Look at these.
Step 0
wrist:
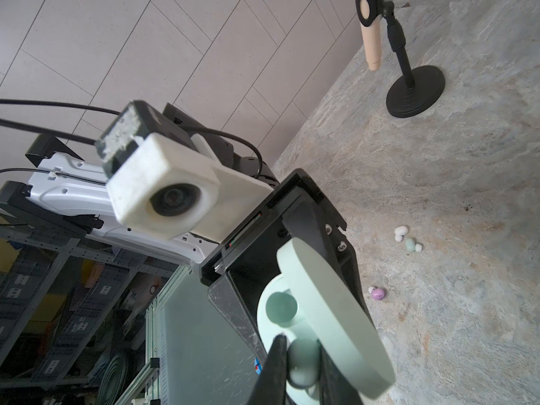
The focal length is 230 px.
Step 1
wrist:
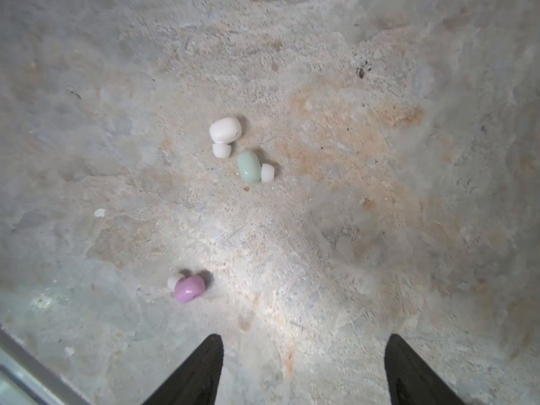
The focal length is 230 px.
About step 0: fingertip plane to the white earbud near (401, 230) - 27.9 cm
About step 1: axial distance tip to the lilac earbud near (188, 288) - 5.9 cm
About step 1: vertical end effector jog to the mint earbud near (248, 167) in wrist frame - 4.6 cm up
